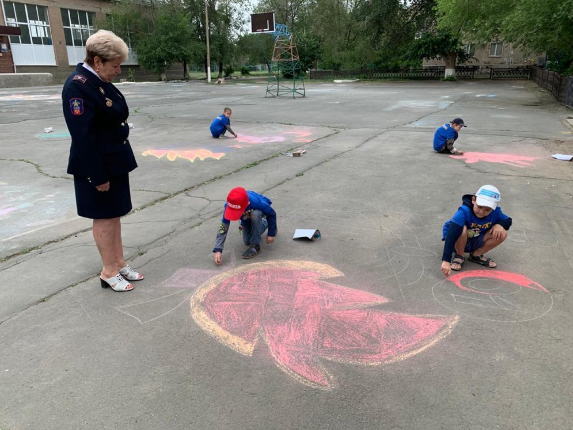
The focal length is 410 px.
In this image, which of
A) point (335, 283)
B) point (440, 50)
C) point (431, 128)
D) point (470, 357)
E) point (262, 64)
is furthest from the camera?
point (262, 64)

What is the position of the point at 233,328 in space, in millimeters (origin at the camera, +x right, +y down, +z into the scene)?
(-370, 794, 2852)

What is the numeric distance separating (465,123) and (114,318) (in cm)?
1211

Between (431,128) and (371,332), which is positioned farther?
(431,128)

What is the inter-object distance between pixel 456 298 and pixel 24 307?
3.34m

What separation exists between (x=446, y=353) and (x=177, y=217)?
3.49 meters

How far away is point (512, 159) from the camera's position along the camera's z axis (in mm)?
7670

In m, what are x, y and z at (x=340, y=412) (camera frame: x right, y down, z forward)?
(0.28, 1.03, 2.13)

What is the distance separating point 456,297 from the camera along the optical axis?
319 cm

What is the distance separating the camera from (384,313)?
118 inches

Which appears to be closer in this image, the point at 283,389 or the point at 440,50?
the point at 283,389

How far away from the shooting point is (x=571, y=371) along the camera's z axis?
238 cm

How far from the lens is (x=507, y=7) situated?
1732 cm

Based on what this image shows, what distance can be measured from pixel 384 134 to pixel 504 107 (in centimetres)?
879

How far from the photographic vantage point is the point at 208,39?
39019 mm

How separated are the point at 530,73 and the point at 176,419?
44344 millimetres

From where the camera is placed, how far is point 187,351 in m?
2.62

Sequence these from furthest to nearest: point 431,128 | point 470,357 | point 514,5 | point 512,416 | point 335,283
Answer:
point 514,5 → point 431,128 → point 335,283 → point 470,357 → point 512,416

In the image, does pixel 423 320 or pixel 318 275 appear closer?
pixel 423 320

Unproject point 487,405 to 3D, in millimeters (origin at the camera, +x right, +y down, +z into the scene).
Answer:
(1062, 1008, 2158)

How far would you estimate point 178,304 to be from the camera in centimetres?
315

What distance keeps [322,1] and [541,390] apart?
51.2 metres

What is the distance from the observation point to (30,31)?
38466mm
